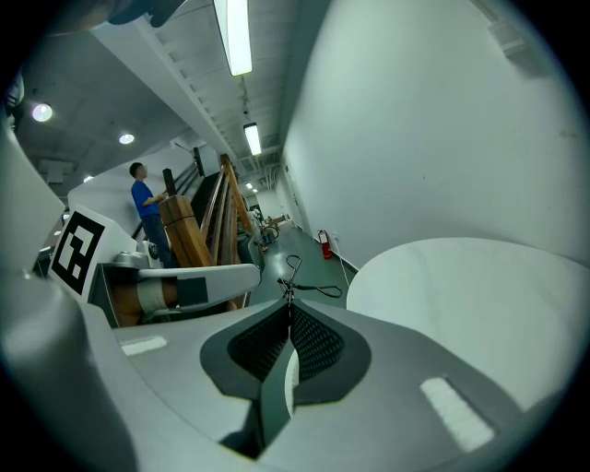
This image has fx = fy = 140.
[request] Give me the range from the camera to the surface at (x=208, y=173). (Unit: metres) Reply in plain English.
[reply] In camera coordinates, the surface at (x=208, y=173) has a depth of 3.927 m.
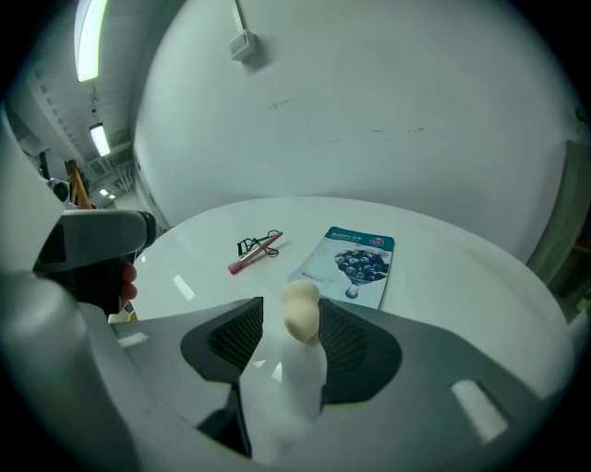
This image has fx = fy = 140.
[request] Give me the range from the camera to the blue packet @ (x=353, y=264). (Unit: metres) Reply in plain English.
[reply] In camera coordinates, the blue packet @ (x=353, y=264) has a depth of 0.174 m.
